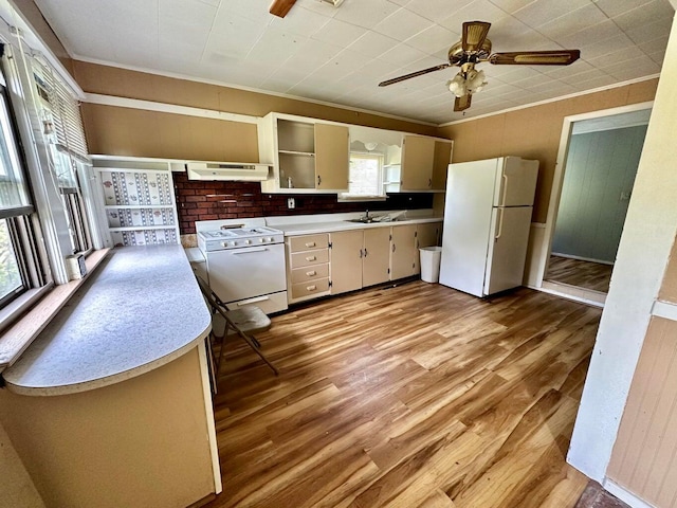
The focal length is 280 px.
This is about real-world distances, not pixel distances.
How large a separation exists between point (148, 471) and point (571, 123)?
478 centimetres

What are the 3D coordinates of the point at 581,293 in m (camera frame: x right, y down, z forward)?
(2.99, 0.49, 3.44)

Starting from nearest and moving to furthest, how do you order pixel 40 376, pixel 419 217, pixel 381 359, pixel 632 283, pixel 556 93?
pixel 40 376, pixel 632 283, pixel 381 359, pixel 556 93, pixel 419 217

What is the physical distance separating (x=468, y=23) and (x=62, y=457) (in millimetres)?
2679

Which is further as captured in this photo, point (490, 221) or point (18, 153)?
point (490, 221)

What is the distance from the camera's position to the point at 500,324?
2.86m

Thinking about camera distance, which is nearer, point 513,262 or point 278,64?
point 278,64

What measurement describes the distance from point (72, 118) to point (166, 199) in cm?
83

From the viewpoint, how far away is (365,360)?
2268 millimetres

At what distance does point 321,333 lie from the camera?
8.79 feet

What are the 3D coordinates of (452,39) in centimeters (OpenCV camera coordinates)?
(84, -158, 206)

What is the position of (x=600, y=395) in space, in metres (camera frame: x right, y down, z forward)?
(1.19, 0.64, 1.27)

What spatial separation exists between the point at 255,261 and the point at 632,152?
20.1 ft

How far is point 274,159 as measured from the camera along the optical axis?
9.86 feet

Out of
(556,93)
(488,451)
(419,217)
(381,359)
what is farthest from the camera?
(419,217)

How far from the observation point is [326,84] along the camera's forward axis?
2.96 m

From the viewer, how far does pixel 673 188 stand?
1.03 meters

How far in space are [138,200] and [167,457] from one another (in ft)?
7.47

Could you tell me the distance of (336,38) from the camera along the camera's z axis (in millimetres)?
2051

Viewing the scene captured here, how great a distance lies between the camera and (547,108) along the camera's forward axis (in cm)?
345

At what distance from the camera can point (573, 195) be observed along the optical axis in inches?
209

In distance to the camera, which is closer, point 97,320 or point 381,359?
point 97,320

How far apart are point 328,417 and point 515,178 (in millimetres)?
3223
